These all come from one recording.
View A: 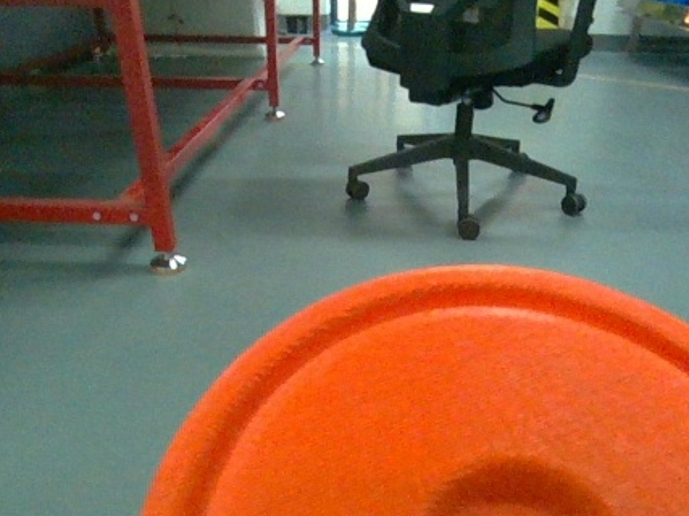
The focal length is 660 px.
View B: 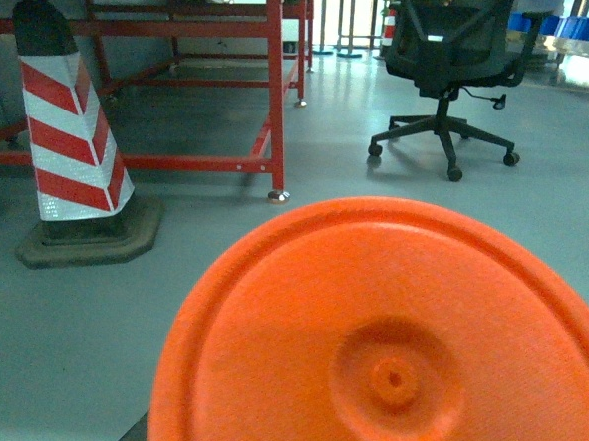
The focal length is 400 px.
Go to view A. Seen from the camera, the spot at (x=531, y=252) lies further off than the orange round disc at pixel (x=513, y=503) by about 1.45 m.
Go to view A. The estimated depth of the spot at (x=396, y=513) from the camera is 0.07 m.
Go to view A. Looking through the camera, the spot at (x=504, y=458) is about 0.07 m away.
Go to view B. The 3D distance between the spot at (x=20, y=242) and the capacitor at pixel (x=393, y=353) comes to 1.30 m.
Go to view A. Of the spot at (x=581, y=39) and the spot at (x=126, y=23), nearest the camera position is the spot at (x=126, y=23).
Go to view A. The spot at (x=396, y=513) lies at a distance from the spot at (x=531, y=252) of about 1.52 m.
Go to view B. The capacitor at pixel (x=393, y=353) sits 0.07 m from the camera.
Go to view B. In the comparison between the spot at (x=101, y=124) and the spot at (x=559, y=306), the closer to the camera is the spot at (x=559, y=306).
